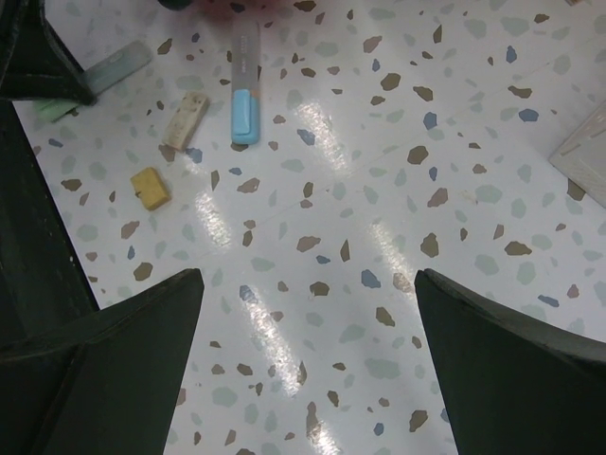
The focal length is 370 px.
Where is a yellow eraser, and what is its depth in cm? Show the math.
Pixel: (150, 189)
Edge pixels: (140, 172), (159, 206)
Span in pixels = √((159 − 140)² + (206 − 172)²) = 39 px
Physical span ≈ 3.5 cm
Distance = focal length × physical span ÷ span in pixels = 370 × 3.5 ÷ 39 = 33.2 cm
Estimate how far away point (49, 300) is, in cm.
32.8
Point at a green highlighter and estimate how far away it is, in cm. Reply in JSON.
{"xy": [104, 75], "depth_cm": 35.2}
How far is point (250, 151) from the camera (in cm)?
33.2
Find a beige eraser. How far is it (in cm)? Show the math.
Pixel: (187, 116)
Edge pixels: (171, 146), (200, 93)
Span in pixels = √((200 − 171)² + (146 − 93)²) = 60 px
Physical span ≈ 5.4 cm
Distance = focal length × physical span ÷ span in pixels = 370 × 5.4 ÷ 60 = 33.3 cm
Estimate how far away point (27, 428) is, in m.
0.062
